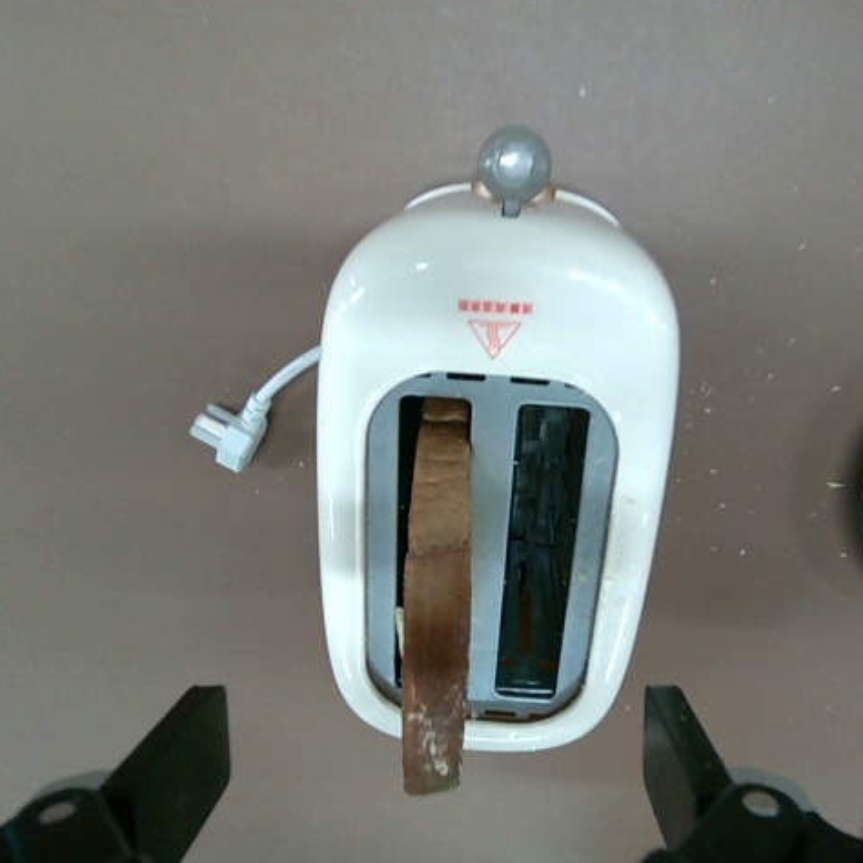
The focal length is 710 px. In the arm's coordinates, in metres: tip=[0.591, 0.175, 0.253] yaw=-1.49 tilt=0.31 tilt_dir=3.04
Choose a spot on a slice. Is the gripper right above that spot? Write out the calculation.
Slice: pixel (436, 590)
Where the gripper would land: (452, 612)
Error right in the picture ≈ -0.005 m
Error up in the picture ≈ 0.004 m
Picture right, in the arm's axes = (cos(yaw), sin(yaw)) = (cos(-1.49), sin(-1.49)) = (0.081, -0.997)
Picture up, in the arm's axes = (-sin(yaw), cos(yaw)) = (0.997, 0.081)
Move = error right × picture right + error up × picture up = -0.005 × (0.081, -0.997) + 0.004 × (0.997, 0.081) = (0.004, 0.005) m
New position = tip + move = (0.591, 0.175) + (0.004, 0.005) = (0.595, 0.180) m
Distance to move = √(0.004² + 0.005²) = 0.006 m
Lined up (within 0.02 m)? 0.006 < 0.02, so yes
